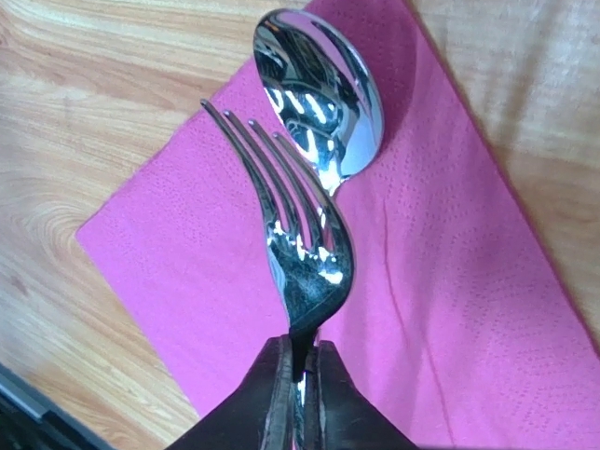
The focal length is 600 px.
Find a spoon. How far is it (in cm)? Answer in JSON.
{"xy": [319, 85], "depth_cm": 13.6}
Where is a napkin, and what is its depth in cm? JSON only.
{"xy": [459, 336], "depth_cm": 16.7}
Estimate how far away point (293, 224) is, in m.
0.12
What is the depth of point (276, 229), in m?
0.13
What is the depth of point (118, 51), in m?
0.20
